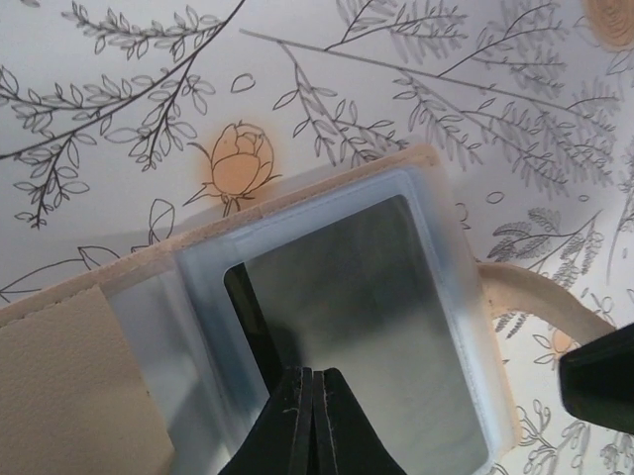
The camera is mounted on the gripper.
Q1. Please report the distance between the lens and point (x=108, y=247). Report lengths in centimetres.
A1. 9.5 cm

Q2. Depth estimate for point (x=581, y=203), please. Report lengths in centimetres.
A2. 16.6 cm

Q3. is point (x=54, y=174) more distant from the lens than point (x=408, y=408)
A3. no

